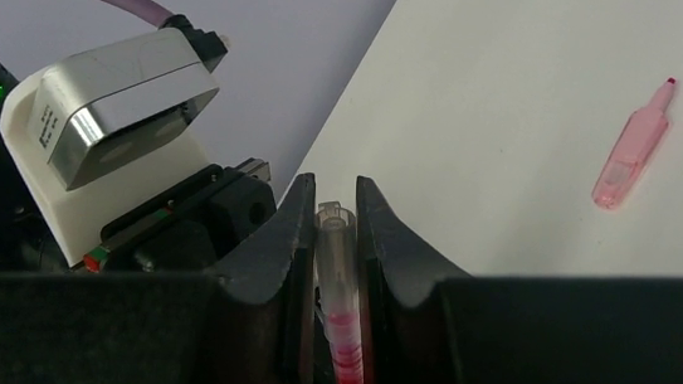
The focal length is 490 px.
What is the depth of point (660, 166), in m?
0.367
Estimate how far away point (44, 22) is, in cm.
53.9
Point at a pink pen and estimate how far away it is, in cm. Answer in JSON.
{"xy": [647, 124], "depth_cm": 37.9}
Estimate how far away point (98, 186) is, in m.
0.152
